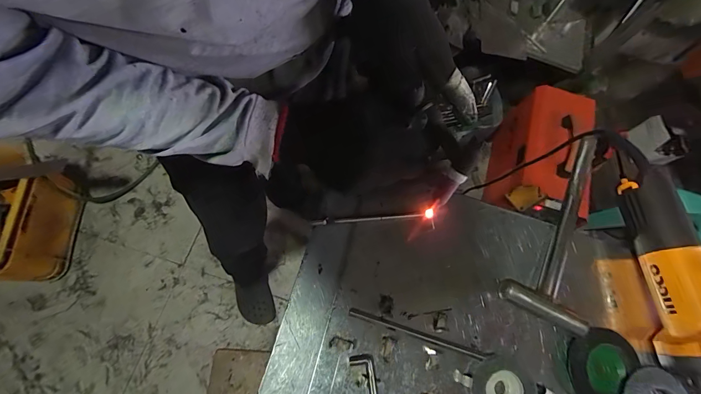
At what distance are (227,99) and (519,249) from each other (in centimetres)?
36.3

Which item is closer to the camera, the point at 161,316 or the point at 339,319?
the point at 339,319

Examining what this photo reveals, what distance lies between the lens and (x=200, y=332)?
3.745ft

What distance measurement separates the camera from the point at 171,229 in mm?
1243

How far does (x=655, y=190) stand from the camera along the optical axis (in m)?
0.388

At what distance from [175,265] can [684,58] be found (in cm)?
201.8

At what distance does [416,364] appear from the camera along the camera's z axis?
0.348m

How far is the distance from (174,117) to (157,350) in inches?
43.18

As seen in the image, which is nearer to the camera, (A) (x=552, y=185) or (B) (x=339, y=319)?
(B) (x=339, y=319)

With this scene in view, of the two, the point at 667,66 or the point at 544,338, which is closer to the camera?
the point at 544,338

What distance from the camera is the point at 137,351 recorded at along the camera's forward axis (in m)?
1.107

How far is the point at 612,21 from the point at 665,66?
1.542ft

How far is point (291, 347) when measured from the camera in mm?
340

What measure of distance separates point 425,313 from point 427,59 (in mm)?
266

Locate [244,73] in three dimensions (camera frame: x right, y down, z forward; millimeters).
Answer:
(-110, -127, 349)

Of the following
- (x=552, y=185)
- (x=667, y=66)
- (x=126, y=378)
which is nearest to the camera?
(x=552, y=185)

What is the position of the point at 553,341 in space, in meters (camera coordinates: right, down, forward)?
(0.223, 0.159, 0.371)

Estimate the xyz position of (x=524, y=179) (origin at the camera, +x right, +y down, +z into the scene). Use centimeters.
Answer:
(51.9, -5.4, 101.0)

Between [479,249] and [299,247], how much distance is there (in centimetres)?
93.1

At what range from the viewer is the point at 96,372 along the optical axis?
108.1 centimetres

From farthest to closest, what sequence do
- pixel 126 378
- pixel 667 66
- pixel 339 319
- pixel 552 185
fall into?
pixel 667 66 > pixel 126 378 > pixel 552 185 > pixel 339 319

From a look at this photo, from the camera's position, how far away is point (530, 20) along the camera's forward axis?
1.173m

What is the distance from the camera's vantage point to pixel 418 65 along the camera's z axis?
0.345 meters
